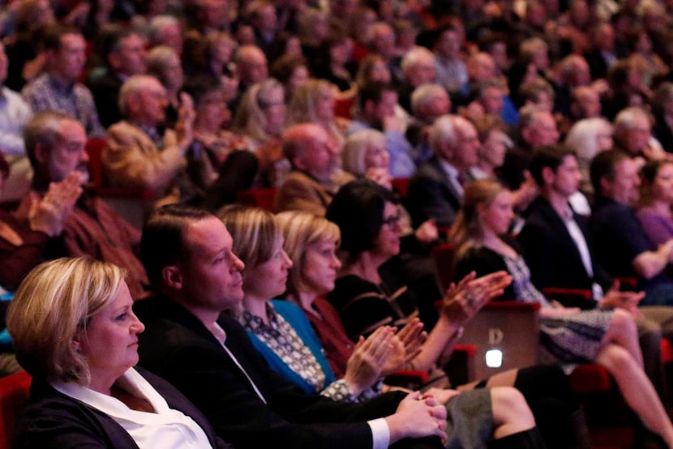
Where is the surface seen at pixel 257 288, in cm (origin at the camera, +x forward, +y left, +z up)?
(452, 17, -13)

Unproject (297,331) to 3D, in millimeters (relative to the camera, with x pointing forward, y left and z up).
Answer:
(4840, 88, -241)

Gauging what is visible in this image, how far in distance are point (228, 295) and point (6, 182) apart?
289 cm

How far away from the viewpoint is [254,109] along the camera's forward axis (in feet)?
30.8

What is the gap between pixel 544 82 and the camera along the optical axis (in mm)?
12398

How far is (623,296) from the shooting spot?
6910mm

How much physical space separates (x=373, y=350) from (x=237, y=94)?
6055 mm

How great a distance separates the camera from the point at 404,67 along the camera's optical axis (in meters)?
12.1

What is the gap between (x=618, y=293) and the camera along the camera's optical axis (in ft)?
22.9

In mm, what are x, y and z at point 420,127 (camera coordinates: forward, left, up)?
(10148, -394, 455)

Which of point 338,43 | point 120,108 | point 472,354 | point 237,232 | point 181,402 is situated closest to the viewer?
point 181,402

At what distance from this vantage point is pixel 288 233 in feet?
16.7

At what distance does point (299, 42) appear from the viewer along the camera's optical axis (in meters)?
12.8

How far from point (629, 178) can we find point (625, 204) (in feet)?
0.33

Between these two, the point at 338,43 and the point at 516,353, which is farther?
the point at 338,43

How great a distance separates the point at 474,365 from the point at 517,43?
8.81 meters

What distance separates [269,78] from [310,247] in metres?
5.39

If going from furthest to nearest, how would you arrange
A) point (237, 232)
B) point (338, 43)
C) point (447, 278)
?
point (338, 43) > point (447, 278) > point (237, 232)

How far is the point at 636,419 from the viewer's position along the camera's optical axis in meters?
6.17

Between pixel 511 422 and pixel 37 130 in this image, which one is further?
pixel 37 130

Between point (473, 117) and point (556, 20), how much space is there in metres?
7.74

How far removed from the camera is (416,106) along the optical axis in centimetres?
1066
